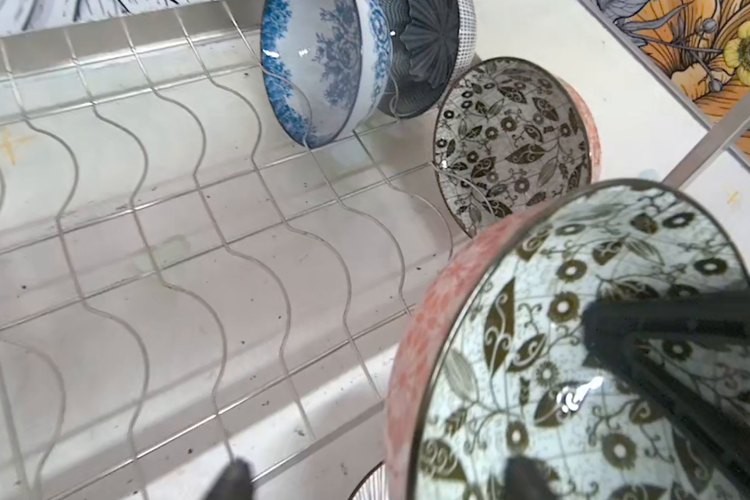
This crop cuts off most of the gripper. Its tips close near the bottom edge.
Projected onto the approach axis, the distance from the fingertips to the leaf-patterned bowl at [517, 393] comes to 0.061 m.
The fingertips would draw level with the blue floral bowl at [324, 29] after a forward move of 0.337 m.
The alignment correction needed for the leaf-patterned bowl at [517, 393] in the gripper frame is 0.045 m right and 0.041 m down.
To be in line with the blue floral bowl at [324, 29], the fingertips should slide 0.037 m left.
